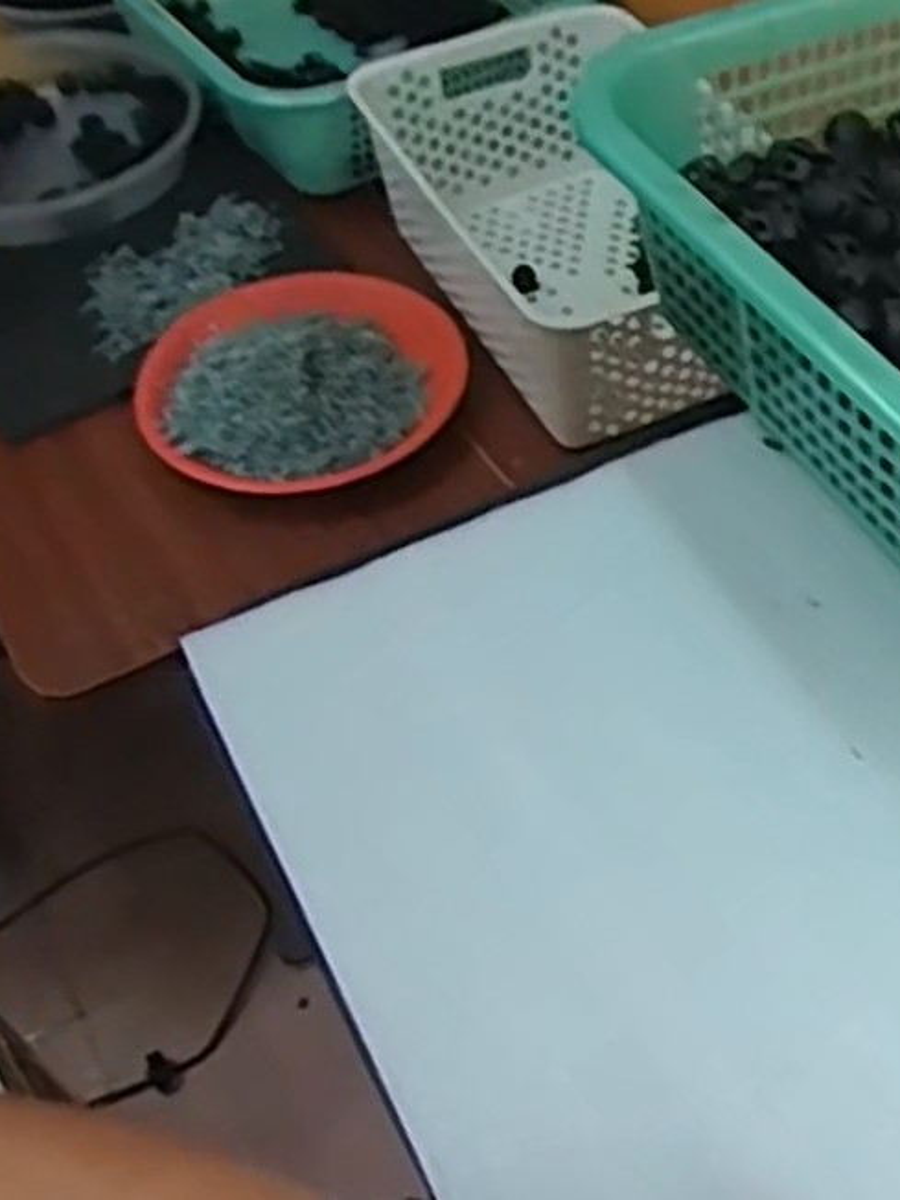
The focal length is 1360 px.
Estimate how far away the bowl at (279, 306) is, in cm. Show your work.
Endpoints: (132, 412), (469, 355)
Real size ~ 21.1 cm
Apparent size = sqrt((469 - 132)**2 + (412 - 355)**2) = 342 px
Depth = focal length * real size / apparent size = 1360 * 21.1 / 342 = 83.9 cm
